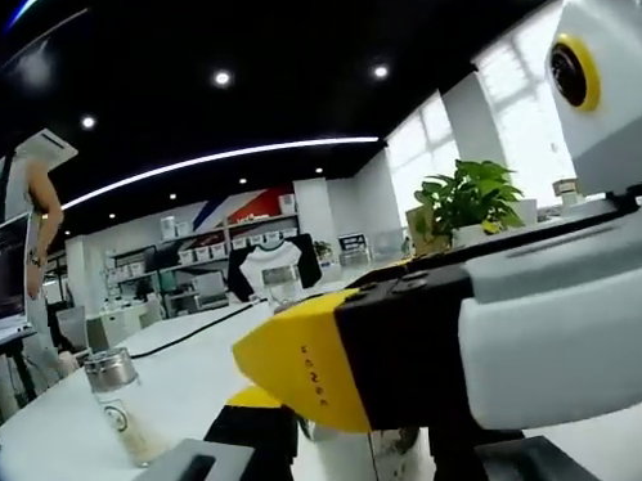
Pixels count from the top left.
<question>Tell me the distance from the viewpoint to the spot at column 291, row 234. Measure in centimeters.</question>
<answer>About 527.4 cm</answer>
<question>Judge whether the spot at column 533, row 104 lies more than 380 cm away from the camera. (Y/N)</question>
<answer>N</answer>
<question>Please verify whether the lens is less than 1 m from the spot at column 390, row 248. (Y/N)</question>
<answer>N</answer>
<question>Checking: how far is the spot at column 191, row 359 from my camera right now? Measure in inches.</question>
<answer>About 16.0 in</answer>
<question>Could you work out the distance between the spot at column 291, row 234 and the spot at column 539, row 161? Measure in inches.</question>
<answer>About 171.4 in</answer>
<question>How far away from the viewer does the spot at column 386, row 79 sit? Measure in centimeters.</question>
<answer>About 300.8 cm</answer>
